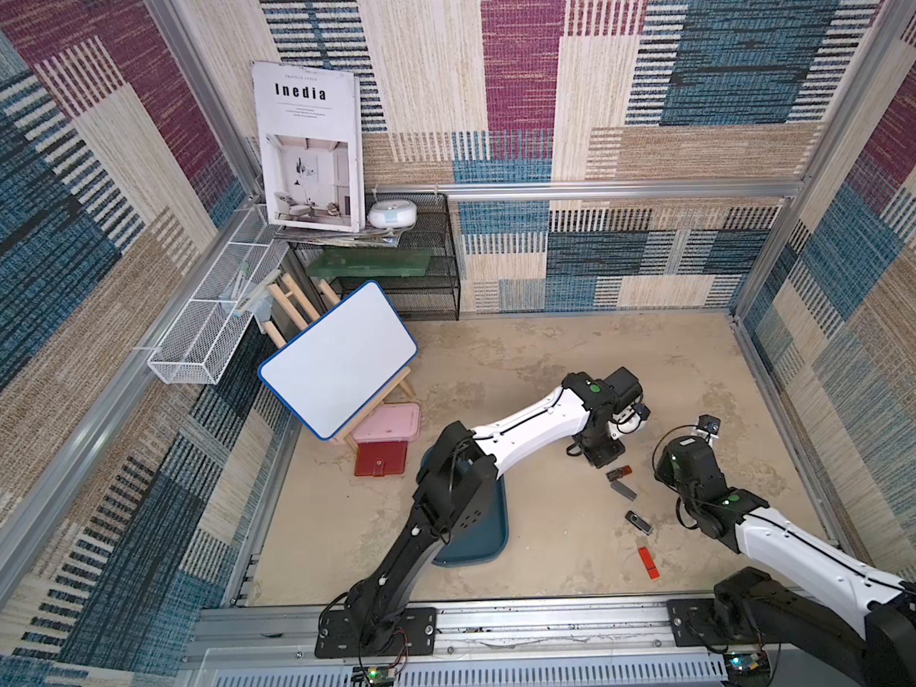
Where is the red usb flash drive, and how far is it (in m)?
(646, 559), 0.829 m
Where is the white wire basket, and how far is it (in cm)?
(196, 351), 70.9 cm
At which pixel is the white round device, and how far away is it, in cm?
(392, 213), 88.6 cm
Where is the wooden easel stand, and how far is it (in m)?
(295, 315), 0.828 m
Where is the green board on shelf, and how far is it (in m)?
(330, 263), 1.011 m
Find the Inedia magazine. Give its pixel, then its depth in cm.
(312, 118), 77.5 cm
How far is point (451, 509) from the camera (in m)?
0.551
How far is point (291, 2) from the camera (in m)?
0.703
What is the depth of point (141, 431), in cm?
66.2
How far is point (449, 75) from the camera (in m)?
0.790
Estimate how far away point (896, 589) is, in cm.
44.7
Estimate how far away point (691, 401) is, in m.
1.063
